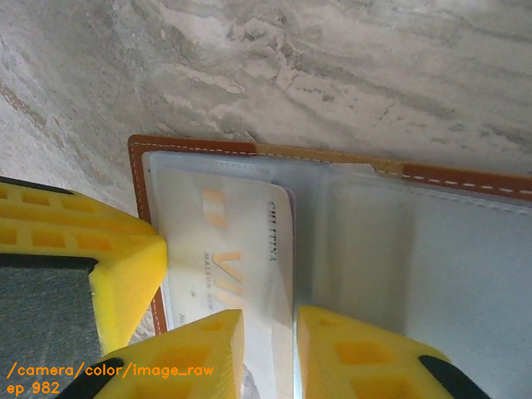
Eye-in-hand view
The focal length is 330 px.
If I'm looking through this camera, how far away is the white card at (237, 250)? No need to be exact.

4 in

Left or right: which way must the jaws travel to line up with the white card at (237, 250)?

Left

